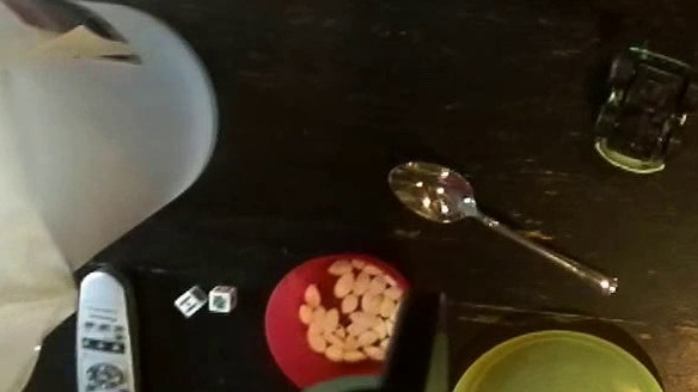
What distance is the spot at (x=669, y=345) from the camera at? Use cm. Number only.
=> 66.7
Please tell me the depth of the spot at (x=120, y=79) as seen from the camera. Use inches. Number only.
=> 22.3
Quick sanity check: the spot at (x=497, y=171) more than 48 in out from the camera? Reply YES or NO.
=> NO
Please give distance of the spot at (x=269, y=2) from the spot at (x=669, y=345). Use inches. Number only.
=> 16.1
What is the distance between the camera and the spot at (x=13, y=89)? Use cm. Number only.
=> 44.6
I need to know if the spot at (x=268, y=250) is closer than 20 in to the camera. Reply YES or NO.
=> NO
